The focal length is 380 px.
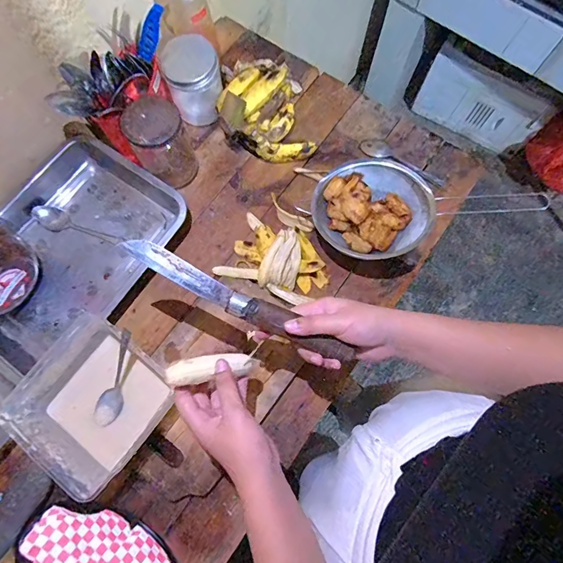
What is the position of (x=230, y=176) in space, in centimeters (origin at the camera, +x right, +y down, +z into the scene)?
(-8.8, -18.1, 65.8)

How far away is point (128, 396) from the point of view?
0.526 meters

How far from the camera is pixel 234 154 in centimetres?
66.6

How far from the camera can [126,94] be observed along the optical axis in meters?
0.564

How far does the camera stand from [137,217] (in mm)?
627

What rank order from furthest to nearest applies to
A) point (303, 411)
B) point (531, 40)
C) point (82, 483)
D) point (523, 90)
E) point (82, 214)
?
point (523, 90), point (531, 40), point (82, 214), point (303, 411), point (82, 483)

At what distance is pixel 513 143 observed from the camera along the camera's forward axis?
1.448 m

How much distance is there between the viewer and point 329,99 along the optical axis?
2.296 feet

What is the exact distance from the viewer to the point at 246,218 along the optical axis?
634 mm

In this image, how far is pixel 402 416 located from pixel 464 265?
1.136 meters

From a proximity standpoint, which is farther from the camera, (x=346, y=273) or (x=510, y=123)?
(x=510, y=123)

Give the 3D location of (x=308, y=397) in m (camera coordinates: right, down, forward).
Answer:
(0.040, 0.169, 0.557)

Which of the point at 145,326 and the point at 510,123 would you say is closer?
the point at 145,326

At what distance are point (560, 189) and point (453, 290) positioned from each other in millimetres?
546

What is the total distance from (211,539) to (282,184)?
1.750ft

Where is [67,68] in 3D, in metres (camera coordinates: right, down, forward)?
(-0.302, -0.301, 0.539)

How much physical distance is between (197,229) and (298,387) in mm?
298

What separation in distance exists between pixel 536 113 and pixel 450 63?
0.346m

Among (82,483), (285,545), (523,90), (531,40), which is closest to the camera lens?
(285,545)

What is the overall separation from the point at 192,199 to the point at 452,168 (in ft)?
1.487

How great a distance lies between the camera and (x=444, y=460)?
352 mm

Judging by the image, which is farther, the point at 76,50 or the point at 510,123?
the point at 510,123

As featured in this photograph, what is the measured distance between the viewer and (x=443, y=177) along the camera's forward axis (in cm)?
66.0
